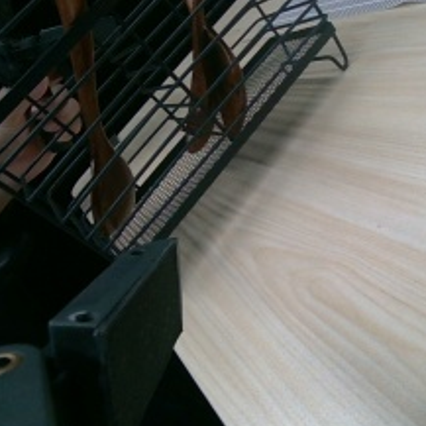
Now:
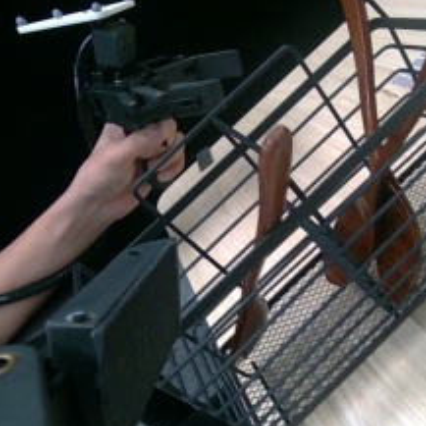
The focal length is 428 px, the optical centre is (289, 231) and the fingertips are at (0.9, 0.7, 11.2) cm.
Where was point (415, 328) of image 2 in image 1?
[259, 167]
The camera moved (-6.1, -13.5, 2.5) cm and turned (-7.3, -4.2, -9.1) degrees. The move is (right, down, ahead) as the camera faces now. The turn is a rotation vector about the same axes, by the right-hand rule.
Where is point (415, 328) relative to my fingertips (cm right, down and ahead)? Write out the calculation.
Match in image 1: (259, 167)
Lens distortion: small
Without the rotation = (259, 167) rotated by (7.3, 4.2, 9.1) degrees = (305, 109)
Shift in y = 109 - 328 = -219 px
Pixels from centre = 109 - 231 = -122 px
Depth = (focal length · move down - pixels from centre · move ahead) / shift = (428 · (-13.5) - (-122) · 2.5) / (-219) = (-5778 - (-305)) / (-219) = -5473 / (-219) = 25.0 cm
Right of the camera = (x - centre x) · depth / focal length = (415 - 289) · 25.0 / 428 = 7.4 cm
Down from the camera = (y - centre y) · depth / focal length = (328 - 231) · 25.0 / 428 = 5.7 cm
From the fingertips = (right, down, depth) - fingertips = (7.4, 5.7, 25.0) - (0.9, 0.7, 11.2) = (6.5, 5.0, 13.8) cm
Between the fingers? no
